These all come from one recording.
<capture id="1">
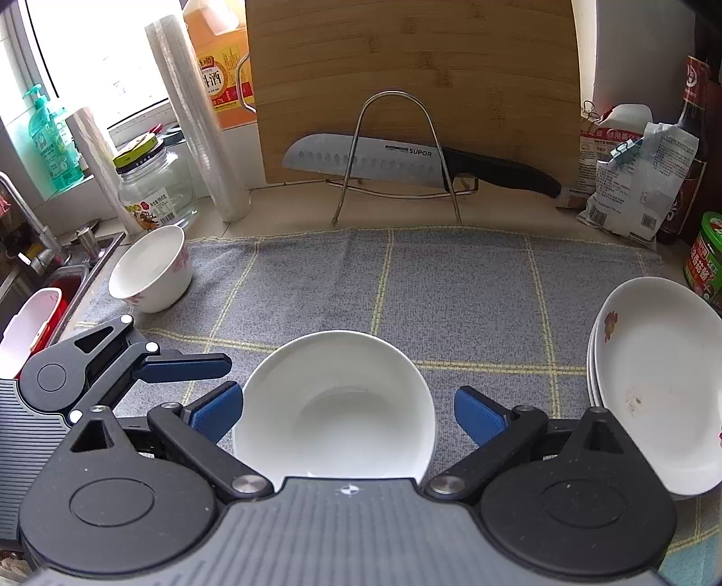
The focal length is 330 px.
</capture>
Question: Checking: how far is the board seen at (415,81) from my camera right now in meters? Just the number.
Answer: 0.272

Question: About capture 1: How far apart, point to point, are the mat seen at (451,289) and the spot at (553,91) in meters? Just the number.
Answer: 0.236

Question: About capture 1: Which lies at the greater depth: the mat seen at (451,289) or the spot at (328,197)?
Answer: spot at (328,197)

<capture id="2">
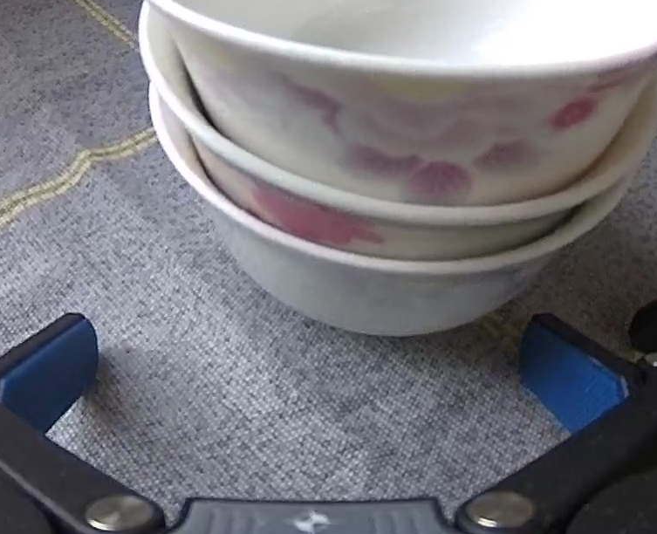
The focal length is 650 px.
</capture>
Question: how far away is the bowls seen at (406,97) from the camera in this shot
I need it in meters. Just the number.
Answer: 0.078

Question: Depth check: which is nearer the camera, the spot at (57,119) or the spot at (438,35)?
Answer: spot at (438,35)

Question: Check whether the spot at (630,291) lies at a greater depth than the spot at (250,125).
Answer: Yep

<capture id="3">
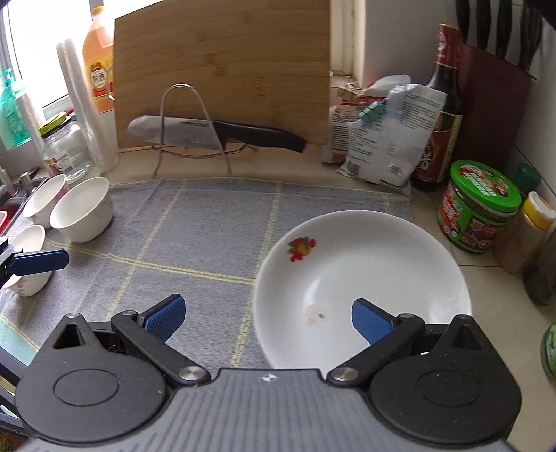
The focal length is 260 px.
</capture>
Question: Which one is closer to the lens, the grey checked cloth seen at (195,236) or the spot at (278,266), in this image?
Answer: spot at (278,266)

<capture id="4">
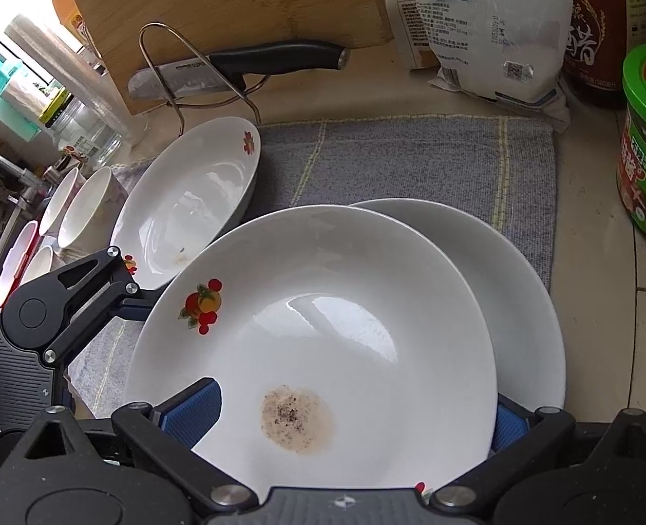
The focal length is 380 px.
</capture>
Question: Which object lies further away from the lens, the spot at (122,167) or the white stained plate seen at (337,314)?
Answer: spot at (122,167)

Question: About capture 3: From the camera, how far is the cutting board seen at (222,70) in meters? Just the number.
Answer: 0.299

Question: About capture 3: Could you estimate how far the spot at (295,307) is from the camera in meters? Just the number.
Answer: 0.207

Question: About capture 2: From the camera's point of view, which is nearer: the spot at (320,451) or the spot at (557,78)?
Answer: spot at (557,78)

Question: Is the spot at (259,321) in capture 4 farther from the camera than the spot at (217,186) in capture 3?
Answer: Nope

